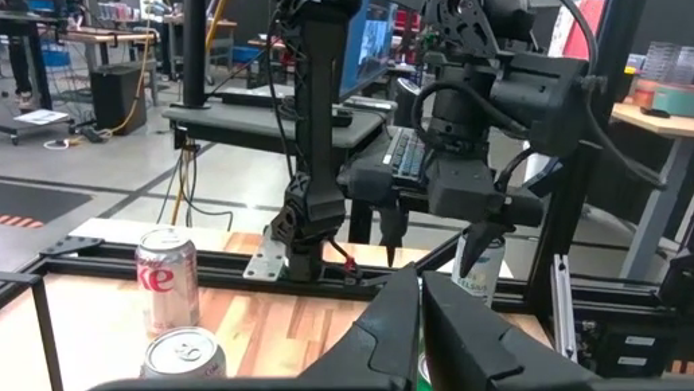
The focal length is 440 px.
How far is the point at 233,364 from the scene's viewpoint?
1.666 ft

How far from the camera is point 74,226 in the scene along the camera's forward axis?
8.183ft

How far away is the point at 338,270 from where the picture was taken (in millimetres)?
674

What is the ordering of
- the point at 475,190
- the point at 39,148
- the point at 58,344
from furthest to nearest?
the point at 39,148, the point at 58,344, the point at 475,190

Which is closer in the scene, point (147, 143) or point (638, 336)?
point (638, 336)

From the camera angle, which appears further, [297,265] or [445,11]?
[297,265]

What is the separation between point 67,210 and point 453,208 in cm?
289.9

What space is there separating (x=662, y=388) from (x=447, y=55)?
38.4 centimetres

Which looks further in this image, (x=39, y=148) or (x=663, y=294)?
(x=39, y=148)

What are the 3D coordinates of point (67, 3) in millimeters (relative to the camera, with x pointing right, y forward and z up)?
(-2338, 3884, 1614)

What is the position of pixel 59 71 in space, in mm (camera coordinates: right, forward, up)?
(-2886, 4638, 1243)

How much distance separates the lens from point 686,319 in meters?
0.625

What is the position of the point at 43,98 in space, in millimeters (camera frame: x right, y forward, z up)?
(-2601, 3958, 829)

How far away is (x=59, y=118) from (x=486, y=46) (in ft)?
13.828

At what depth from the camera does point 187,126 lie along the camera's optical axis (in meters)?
1.048

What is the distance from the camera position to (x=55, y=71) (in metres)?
4.609

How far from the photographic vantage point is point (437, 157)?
37.7 cm

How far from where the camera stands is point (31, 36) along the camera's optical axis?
3.707m

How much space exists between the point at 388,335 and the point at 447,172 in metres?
0.301

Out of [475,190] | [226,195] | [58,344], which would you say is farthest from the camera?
[226,195]

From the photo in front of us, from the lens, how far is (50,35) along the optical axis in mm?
4065

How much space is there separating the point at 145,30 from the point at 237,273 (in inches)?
188.82

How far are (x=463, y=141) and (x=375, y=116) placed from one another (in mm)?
894
